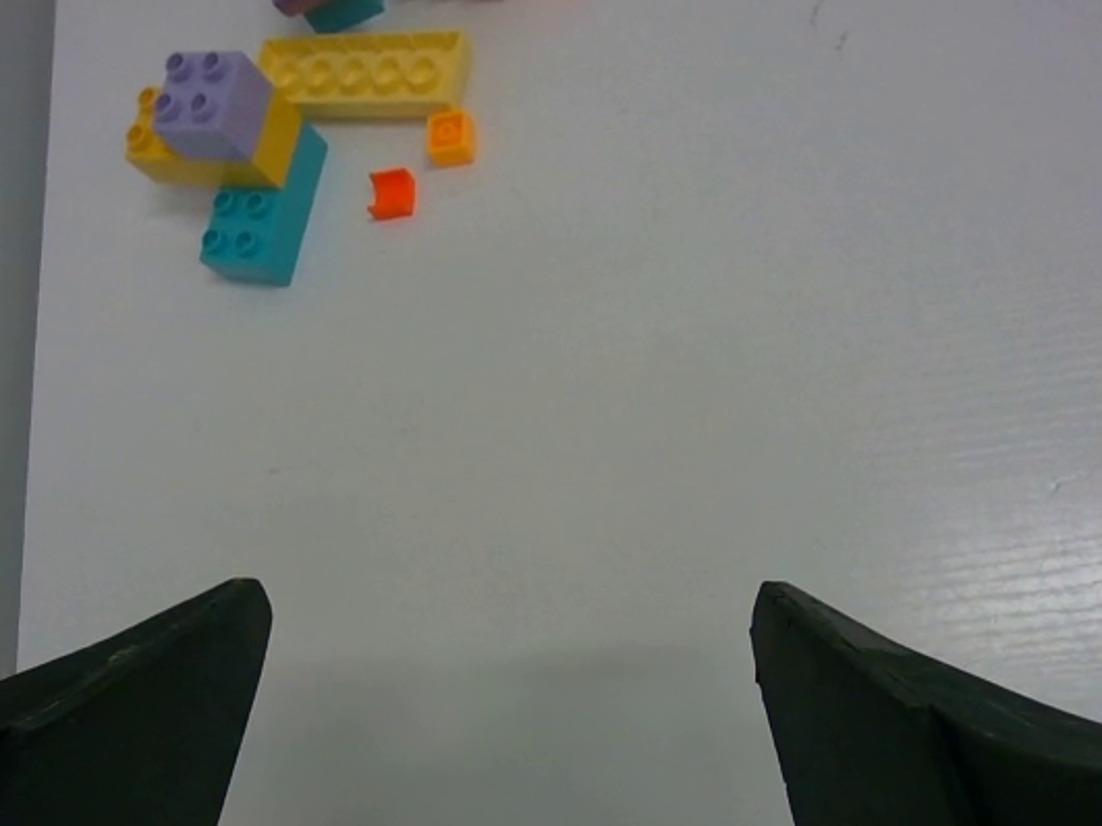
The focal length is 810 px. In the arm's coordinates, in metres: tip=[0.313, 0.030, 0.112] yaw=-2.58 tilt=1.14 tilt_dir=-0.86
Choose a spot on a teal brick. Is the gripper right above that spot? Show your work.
Teal brick: at (256, 227)
Spot straight below the gripper: (636, 639)
Gap right in the image: about -0.139 m
Gap up in the image: about 0.161 m
Image right, in the arm's axes = (cos(yaw), sin(yaw)) = (cos(-2.58), sin(-2.58)) = (-0.846, -0.533)
Image up, in the arm's axes = (-sin(yaw), cos(yaw)) = (0.533, -0.846)
Move = gap right * image right + gap up * image up = -0.139 * (-0.846, -0.533) + 0.161 * (0.533, -0.846) = (0.203, -0.062) m
New position = tip + move = (0.313, 0.030) + (0.203, -0.062) = (0.516, -0.032) m
Distance to move = sqrt(0.203^2 + (-0.062)^2) = 0.212 m
Lined up (within 0.02 m)? 0.212 >= 0.02, so no
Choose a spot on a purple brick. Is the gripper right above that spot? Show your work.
Purple brick: at (210, 108)
Spot straight below the gripper: (636, 639)
Gap right in the image: about -0.128 m
Gap up in the image: about 0.179 m
Image right, in the arm's axes = (cos(yaw), sin(yaw)) = (cos(-2.58), sin(-2.58)) = (-0.846, -0.533)
Image up, in the arm's axes = (-sin(yaw), cos(yaw)) = (0.533, -0.846)
Move = gap right * image right + gap up * image up = -0.128 * (-0.846, -0.533) + 0.179 * (0.533, -0.846) = (0.204, -0.083) m
New position = tip + move = (0.313, 0.030) + (0.204, -0.083) = (0.517, -0.053) m
Distance to move = sqrt(0.204^2 + (-0.083)^2) = 0.220 m
Lined up (within 0.02 m)? 0.220 >= 0.02, so no
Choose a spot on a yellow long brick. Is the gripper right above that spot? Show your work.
Yellow long brick: at (409, 73)
Spot straight below the gripper: (636, 639)
Gap right in the image: about -0.079 m
Gap up in the image: about 0.220 m
Image right, in the arm's axes = (cos(yaw), sin(yaw)) = (cos(-2.58), sin(-2.58)) = (-0.846, -0.533)
Image up, in the arm's axes = (-sin(yaw), cos(yaw)) = (0.533, -0.846)
Move = gap right * image right + gap up * image up = -0.079 * (-0.846, -0.533) + 0.220 * (0.533, -0.846) = (0.184, -0.144) m
New position = tip + move = (0.313, 0.030) + (0.184, -0.144) = (0.497, -0.114) m
Distance to move = sqrt(0.184^2 + (-0.144)^2) = 0.234 m
Lined up (within 0.02 m)? 0.234 >= 0.02, so no
